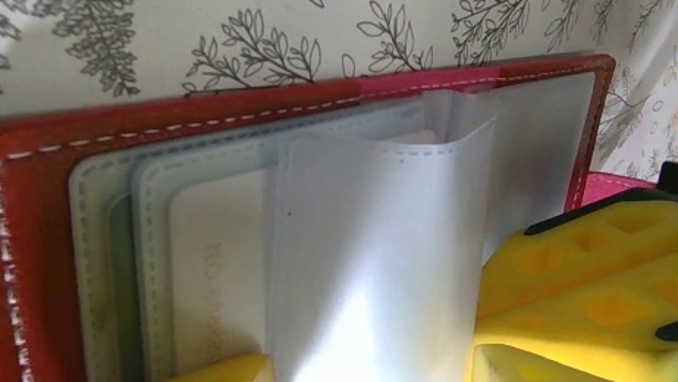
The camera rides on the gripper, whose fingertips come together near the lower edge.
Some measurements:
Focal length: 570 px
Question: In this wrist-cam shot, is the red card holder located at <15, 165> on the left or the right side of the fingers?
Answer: Left.

